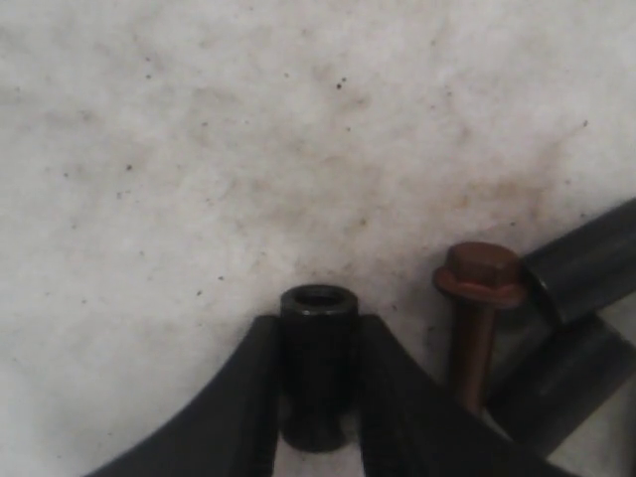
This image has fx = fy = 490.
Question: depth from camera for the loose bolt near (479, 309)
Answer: approx. 107mm

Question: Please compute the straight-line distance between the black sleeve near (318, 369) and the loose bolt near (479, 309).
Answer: approx. 37mm

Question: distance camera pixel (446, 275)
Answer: approx. 106mm

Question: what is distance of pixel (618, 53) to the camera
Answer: approx. 109mm

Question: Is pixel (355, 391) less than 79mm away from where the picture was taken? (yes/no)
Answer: no

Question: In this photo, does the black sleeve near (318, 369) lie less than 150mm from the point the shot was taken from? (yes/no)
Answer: yes

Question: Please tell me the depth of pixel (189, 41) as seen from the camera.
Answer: approx. 106mm

